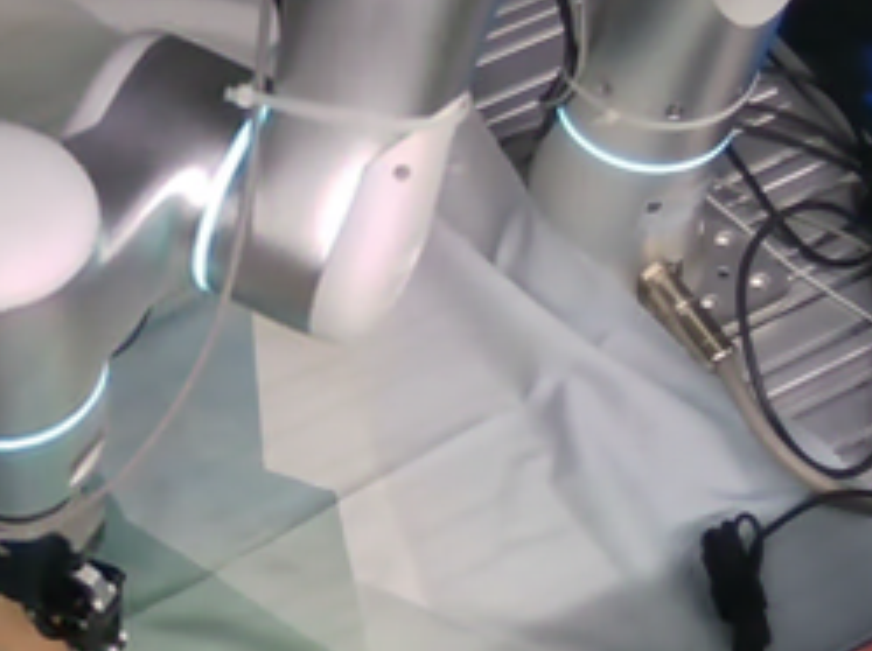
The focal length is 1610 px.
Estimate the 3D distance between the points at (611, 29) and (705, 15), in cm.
6.6
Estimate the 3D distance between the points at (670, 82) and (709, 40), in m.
0.039
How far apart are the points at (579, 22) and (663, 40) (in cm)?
7.3
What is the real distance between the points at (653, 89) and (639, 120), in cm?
2.9
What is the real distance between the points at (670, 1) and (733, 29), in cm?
4.5
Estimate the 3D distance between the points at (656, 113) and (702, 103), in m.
0.029
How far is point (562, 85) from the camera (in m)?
1.086
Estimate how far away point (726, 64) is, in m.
1.005
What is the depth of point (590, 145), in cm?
108.6
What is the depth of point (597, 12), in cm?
101.7
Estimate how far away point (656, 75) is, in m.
1.011
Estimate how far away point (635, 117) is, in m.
1.045
